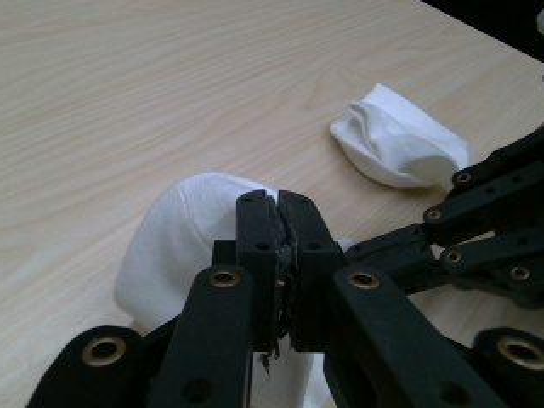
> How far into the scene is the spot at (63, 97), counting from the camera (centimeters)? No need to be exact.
23 centimeters
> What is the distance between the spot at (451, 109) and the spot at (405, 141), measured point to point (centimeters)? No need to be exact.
12 centimeters
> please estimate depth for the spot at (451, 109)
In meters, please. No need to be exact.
0.32 meters
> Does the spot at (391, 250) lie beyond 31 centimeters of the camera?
no
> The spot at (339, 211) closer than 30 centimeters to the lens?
yes
